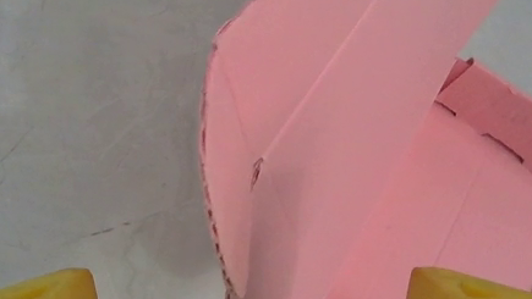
Prompt: To reach the lid at pixel column 329, row 70, which is stationary, would the paper box at pixel column 427, row 183 move closer to the camera or farther from the camera?
Response: closer

Prompt: one word, left or right: which side of the paper box at pixel column 427, row 183 is the lid at pixel column 329, row 70 on in the picture?
Response: left

Prompt: On the screen, which way vertically is the lid at pixel column 329, row 70 from the paper box at pixel column 427, row 183? Up or down?
Response: up

